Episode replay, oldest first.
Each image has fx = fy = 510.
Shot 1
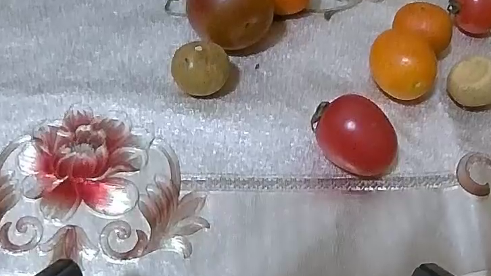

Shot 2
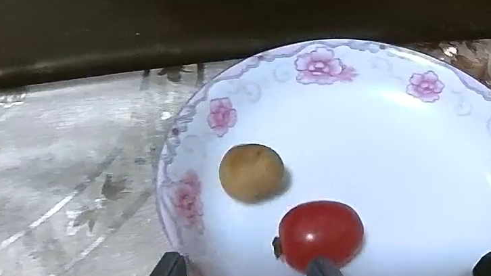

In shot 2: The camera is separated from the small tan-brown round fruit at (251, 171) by 8.4 inches.
